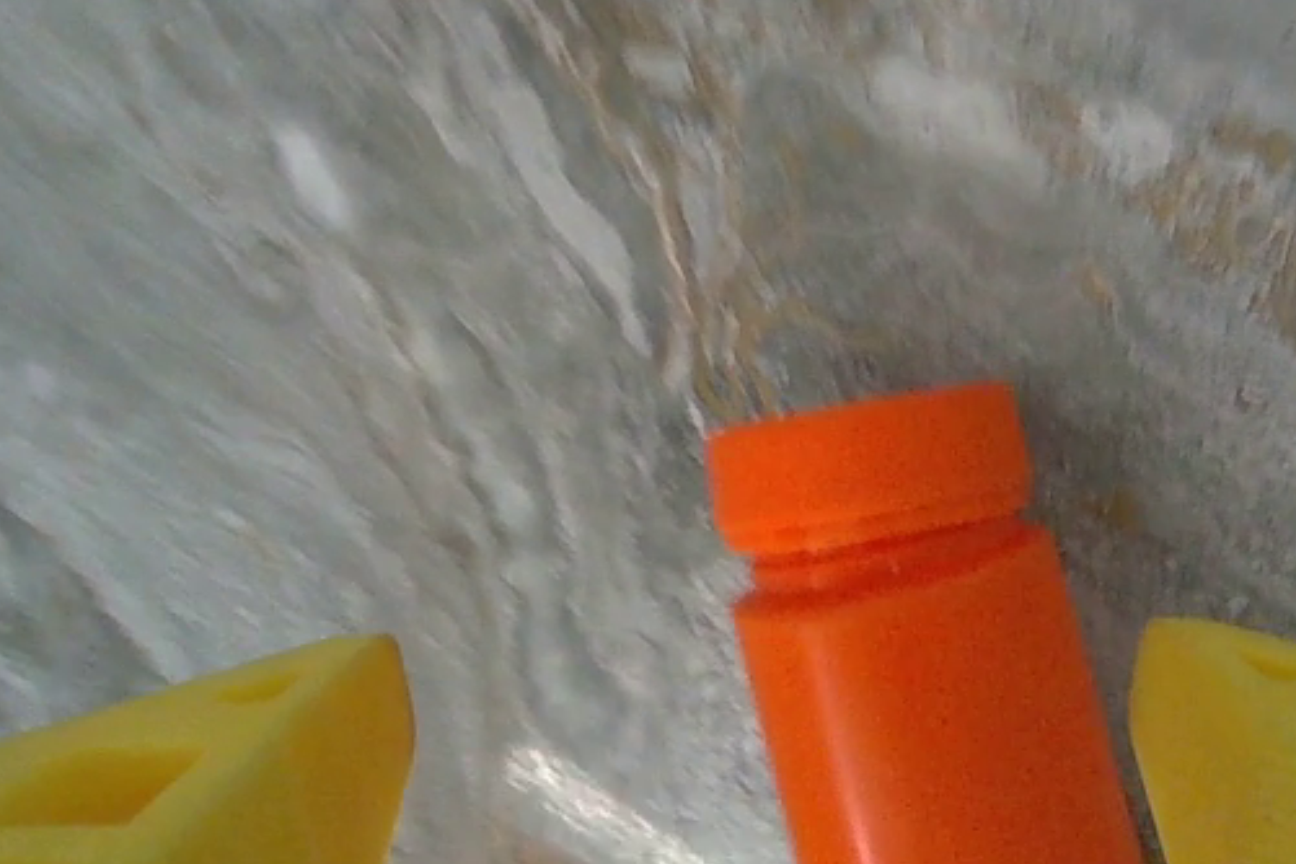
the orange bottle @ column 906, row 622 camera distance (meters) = 0.138
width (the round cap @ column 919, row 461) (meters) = 0.019
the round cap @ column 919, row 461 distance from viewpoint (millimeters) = 144
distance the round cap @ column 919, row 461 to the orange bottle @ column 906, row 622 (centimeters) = 2.2
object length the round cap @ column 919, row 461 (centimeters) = 4.8
